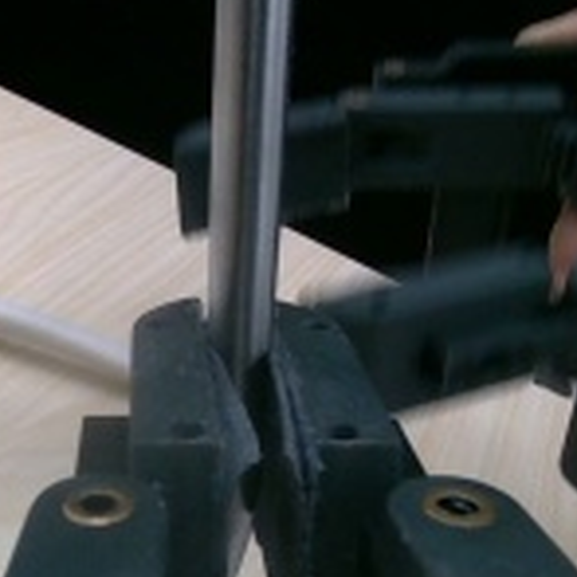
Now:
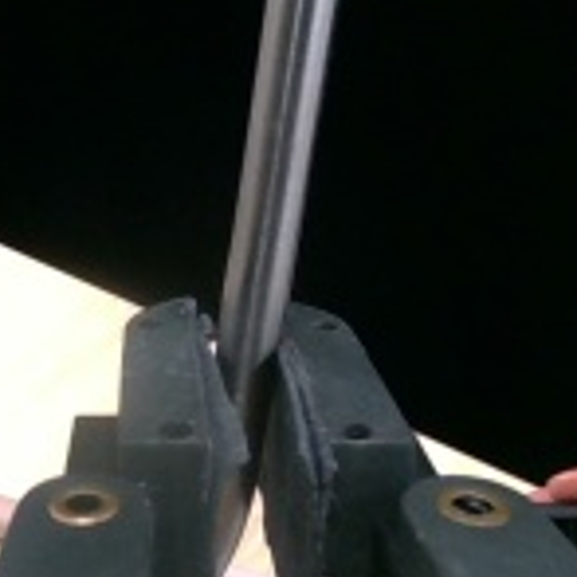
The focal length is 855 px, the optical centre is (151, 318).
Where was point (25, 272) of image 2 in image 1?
out of view
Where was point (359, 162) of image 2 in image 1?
[337, 40]
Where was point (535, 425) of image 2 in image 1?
hidden
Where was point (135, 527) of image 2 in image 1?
on the gripper
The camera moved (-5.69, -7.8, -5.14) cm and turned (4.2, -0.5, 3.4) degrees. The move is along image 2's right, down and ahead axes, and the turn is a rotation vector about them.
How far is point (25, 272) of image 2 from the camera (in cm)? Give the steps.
In image 1: out of view, so can't triangulate
Estimated depth ≈ 61.8 cm
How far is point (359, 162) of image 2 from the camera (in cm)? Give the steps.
In image 1: (337, 40)
Lens distortion: small
With the camera's turn undone = (337, 40) rotated by (-4.2, 0.5, -3.4) degrees = (326, 97)
Shift in y = 97 − 162 = -65 px
Pixels from centre = 97 − 318 = -221 px
Depth = (focal length × move down − pixels from centre × move ahead) ÷ shift = (855 × (-7.8) − (-221) × (-5.14)) ÷ (-65) = (-6669 − 1135.94) ÷ (-65) = -7804.94 ÷ (-65) = 120.1 cm
